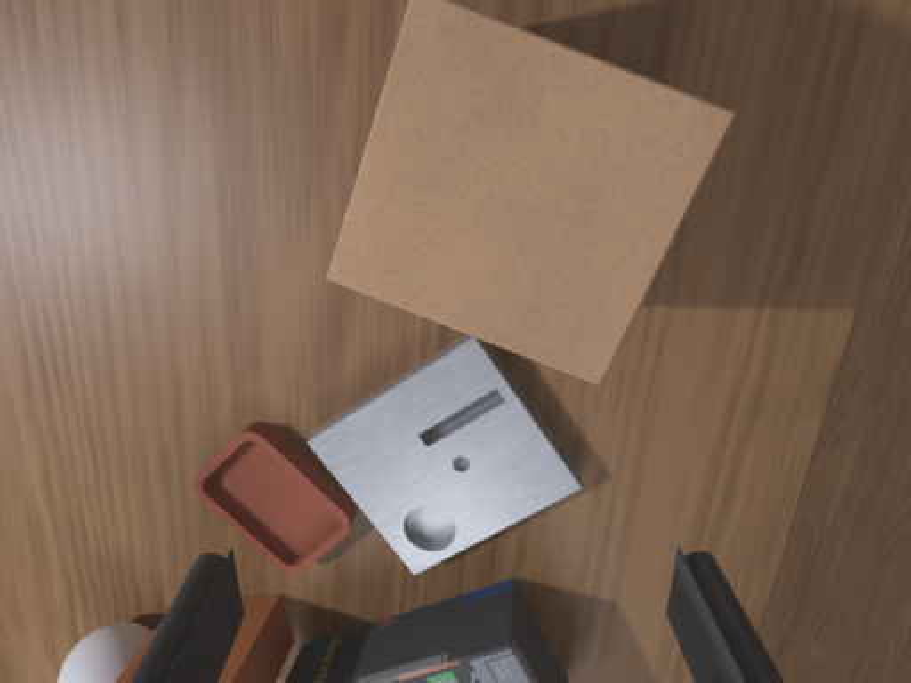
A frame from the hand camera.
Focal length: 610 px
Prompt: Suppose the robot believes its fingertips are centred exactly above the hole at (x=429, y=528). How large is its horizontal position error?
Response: 9.2 centimetres.

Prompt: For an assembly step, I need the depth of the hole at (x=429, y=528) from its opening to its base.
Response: 0.7 centimetres.

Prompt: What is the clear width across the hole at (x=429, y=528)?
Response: 2.8 centimetres.

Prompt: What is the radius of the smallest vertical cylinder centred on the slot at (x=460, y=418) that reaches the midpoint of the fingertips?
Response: 2.7 centimetres.

